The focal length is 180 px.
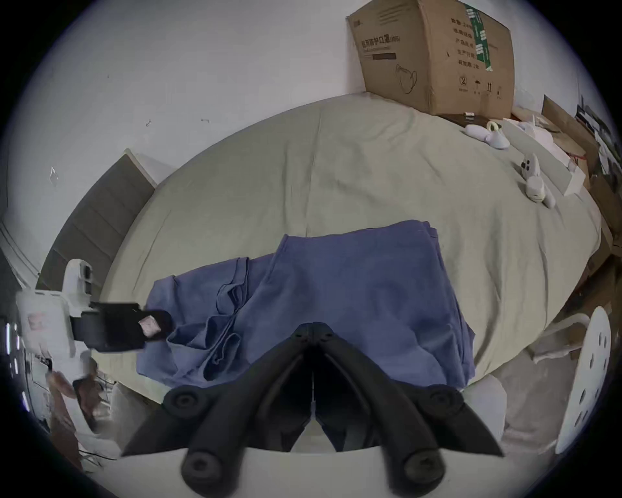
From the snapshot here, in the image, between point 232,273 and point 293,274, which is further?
point 232,273

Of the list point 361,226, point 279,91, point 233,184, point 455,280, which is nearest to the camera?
point 455,280

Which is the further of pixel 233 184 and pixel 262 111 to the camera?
pixel 262 111

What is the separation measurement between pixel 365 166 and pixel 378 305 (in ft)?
0.810

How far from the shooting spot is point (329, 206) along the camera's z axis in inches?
10.32

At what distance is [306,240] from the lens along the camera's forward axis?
21.7 cm

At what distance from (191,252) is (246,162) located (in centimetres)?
30.3

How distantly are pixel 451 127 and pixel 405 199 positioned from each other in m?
0.372

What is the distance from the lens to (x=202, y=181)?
518mm

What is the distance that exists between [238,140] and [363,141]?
0.602m

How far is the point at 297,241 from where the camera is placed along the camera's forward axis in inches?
8.59

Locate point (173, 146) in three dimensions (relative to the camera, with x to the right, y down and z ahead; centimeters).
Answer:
(-86.0, -64.2, 82.3)

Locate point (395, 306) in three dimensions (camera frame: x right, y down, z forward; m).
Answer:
(0.071, 0.049, 0.141)

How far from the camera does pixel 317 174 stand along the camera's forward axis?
319 mm

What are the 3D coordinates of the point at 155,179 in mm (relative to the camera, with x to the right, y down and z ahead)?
(-1105, -496, 946)

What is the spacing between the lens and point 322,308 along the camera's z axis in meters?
0.166

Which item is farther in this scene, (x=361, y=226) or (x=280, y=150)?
(x=280, y=150)

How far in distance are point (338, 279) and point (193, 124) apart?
3.900ft

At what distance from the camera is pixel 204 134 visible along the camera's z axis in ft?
2.735

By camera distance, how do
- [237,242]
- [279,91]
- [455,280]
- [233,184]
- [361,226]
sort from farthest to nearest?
[279,91] > [233,184] > [237,242] > [361,226] > [455,280]

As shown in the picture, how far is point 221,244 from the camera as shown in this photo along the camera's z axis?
29.0 centimetres

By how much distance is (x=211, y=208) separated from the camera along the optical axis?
37.8 centimetres

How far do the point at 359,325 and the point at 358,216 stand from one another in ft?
0.470
